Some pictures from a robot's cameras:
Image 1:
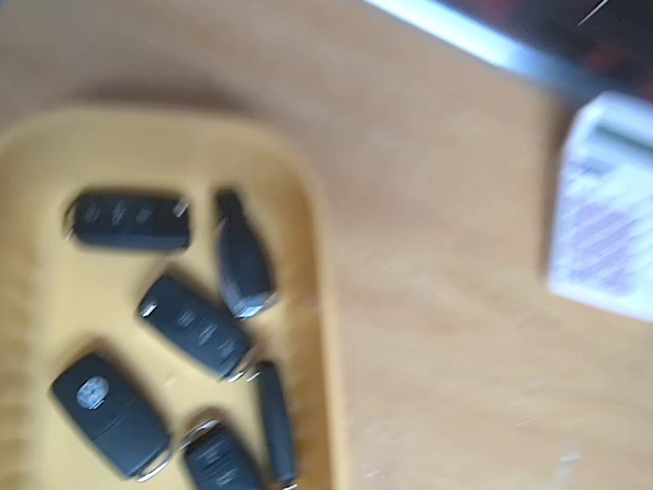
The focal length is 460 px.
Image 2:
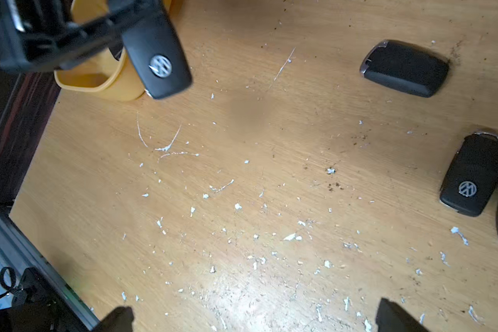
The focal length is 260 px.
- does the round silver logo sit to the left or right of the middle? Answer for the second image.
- Right.
